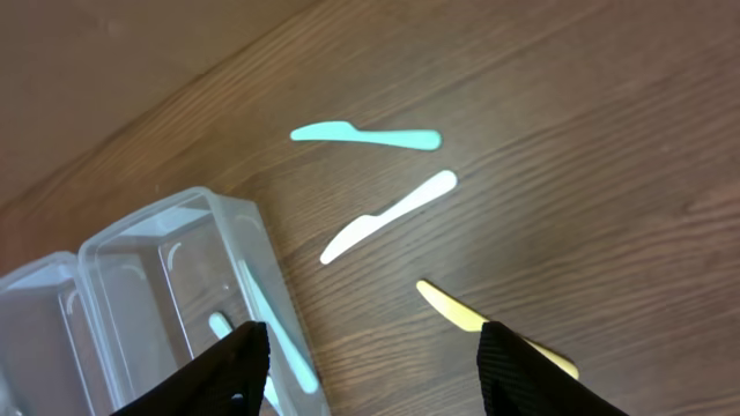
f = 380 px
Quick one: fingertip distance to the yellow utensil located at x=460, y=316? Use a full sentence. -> Distance from the claw tips to the yellow utensil located at x=460, y=316 is estimated at 0.321 m.
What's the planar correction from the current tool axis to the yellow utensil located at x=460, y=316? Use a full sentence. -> The alignment correction needed for the yellow utensil located at x=460, y=316 in the gripper's frame is 0.096 m to the right and 0.195 m down.
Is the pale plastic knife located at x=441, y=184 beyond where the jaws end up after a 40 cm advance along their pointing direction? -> no
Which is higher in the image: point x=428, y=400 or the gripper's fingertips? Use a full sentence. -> The gripper's fingertips are higher in the image.
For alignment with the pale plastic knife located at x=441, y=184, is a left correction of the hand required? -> no
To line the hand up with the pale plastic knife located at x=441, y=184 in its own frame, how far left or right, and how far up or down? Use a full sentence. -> To line the gripper up with the pale plastic knife located at x=441, y=184 in its own frame, it should move 0.077 m to the right and 0.073 m down.
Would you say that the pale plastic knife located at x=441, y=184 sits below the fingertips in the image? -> No.
